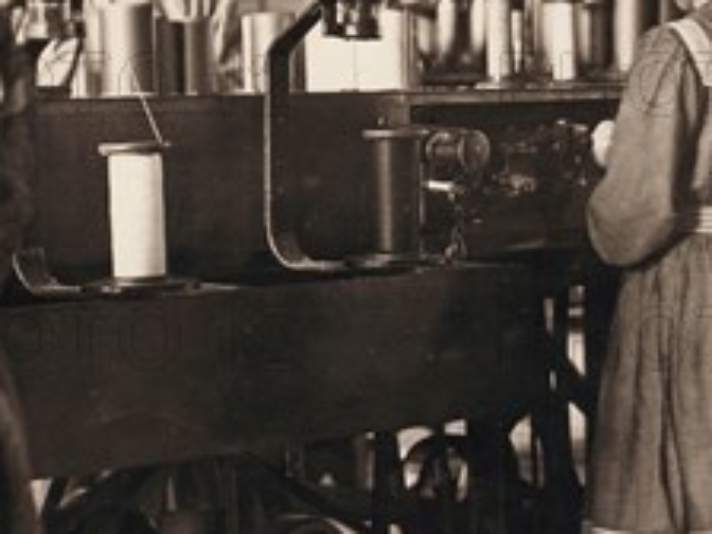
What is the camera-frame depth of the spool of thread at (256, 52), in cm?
497.3
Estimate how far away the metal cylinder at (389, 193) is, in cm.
446.5
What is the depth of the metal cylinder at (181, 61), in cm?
480.7
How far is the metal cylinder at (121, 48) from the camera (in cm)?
452.3
